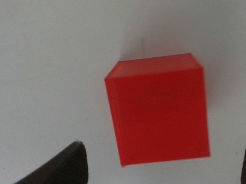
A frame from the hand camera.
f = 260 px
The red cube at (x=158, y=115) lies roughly 28 millimetres from the fingertips.
